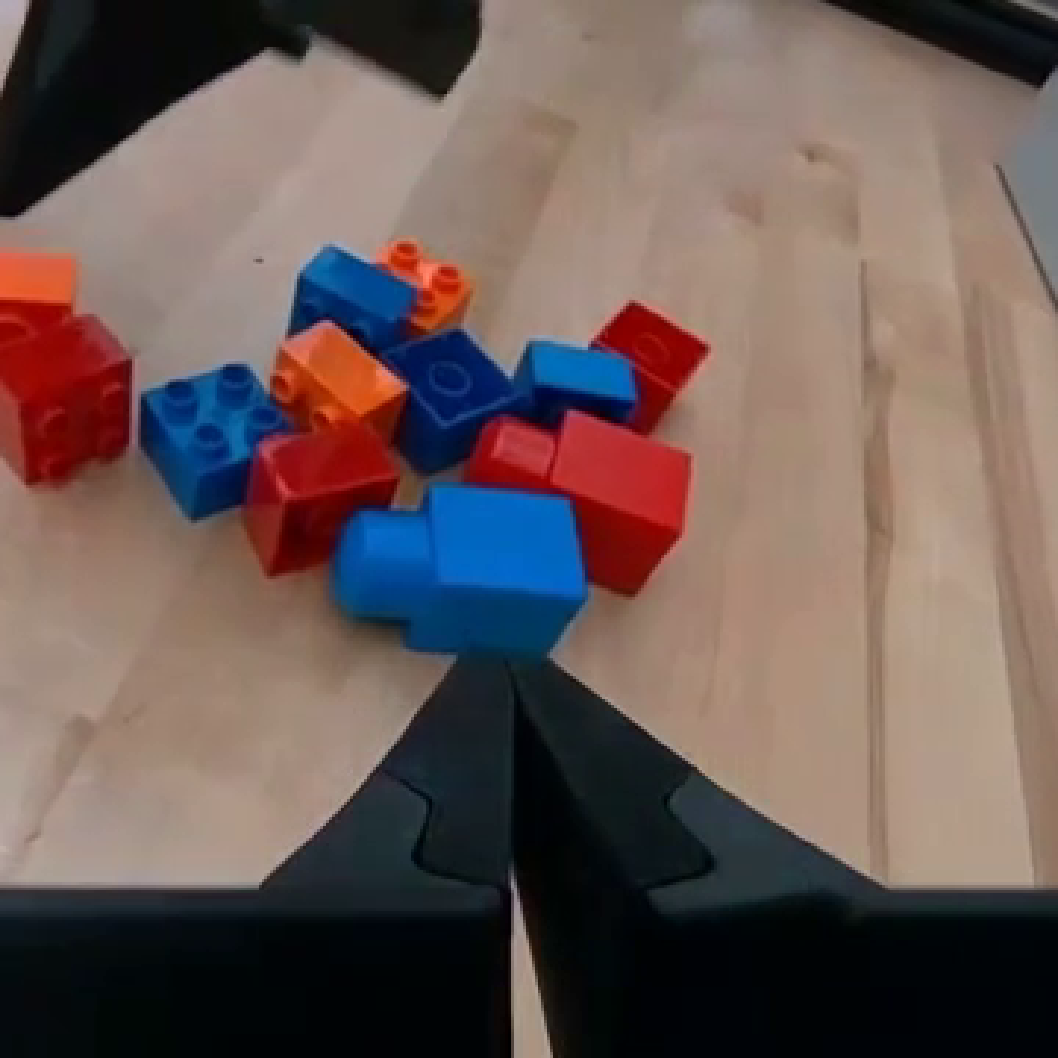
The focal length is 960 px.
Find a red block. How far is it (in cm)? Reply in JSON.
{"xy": [57, 377], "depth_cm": 22.8}
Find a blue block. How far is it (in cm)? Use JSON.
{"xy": [207, 415], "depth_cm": 24.9}
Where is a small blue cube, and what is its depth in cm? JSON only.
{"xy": [571, 377], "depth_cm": 27.3}
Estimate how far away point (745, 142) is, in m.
0.46
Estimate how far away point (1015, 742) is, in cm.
27.4
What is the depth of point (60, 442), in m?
0.24
